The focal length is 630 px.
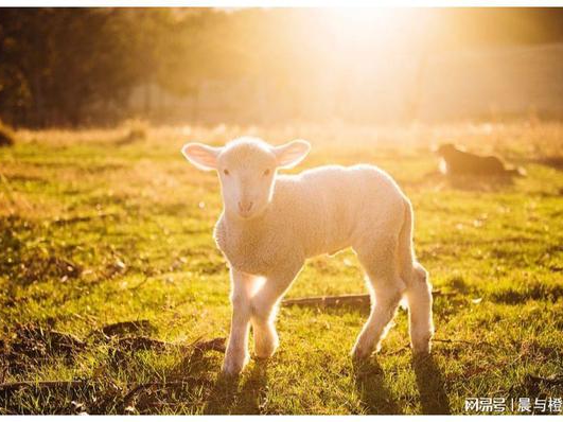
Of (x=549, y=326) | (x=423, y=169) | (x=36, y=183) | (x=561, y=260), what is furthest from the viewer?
(x=423, y=169)

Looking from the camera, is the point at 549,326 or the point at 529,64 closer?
the point at 549,326

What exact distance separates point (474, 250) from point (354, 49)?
127ft

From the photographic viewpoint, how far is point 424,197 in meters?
12.2

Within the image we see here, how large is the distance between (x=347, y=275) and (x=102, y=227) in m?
4.08

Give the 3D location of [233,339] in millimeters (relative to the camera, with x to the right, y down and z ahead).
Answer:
(-330, 892, 4389)

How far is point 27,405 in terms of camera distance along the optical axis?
13.5ft

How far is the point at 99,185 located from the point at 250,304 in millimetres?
9462

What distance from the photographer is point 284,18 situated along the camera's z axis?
168 ft

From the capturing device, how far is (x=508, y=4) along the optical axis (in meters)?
5.97

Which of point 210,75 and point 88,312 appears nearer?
point 88,312

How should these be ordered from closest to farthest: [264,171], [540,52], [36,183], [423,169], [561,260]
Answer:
[264,171] < [561,260] < [36,183] < [423,169] < [540,52]

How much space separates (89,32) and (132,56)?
482cm

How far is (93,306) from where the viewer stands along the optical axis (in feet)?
20.2

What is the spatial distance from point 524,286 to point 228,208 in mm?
3740

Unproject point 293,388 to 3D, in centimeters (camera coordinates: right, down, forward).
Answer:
(8, 120, 428)

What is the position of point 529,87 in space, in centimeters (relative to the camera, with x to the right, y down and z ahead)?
(1625, -809, 4138)

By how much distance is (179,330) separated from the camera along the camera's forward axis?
5.44 m

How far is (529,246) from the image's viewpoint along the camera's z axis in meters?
8.54

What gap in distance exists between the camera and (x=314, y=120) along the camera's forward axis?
44.3 m

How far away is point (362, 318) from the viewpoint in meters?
5.80

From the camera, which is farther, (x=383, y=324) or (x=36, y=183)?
(x=36, y=183)

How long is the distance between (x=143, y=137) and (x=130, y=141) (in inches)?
27.3
